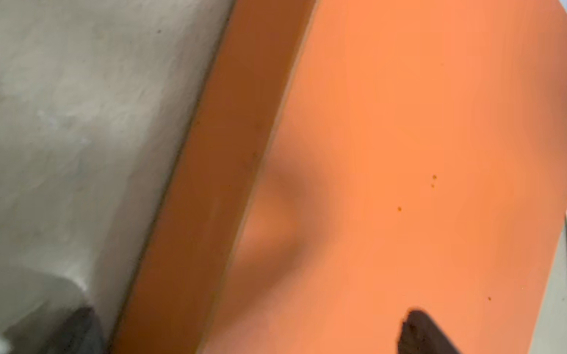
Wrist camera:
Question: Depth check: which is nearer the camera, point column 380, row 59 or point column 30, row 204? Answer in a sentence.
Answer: It's point column 30, row 204.

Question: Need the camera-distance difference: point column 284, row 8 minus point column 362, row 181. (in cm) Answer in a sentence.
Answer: That's about -2.4cm.

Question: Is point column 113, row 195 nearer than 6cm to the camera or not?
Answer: no

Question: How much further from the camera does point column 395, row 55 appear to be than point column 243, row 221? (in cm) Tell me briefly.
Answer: 2.3cm more distance.

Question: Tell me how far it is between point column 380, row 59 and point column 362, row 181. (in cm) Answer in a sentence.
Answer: I get 2.6cm.

